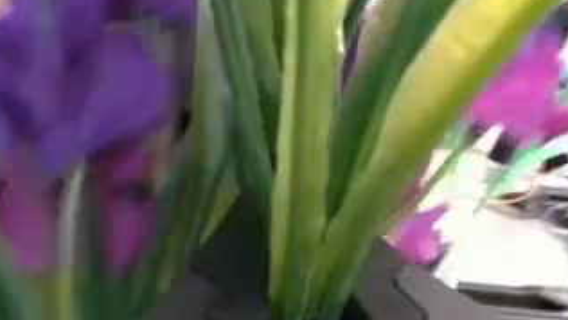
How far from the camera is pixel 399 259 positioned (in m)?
0.079

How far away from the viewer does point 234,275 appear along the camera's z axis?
0.072 m

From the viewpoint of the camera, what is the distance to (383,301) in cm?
6.8

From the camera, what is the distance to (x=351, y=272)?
0.247ft

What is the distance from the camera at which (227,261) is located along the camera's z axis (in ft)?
0.249

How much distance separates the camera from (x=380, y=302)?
0.223 ft
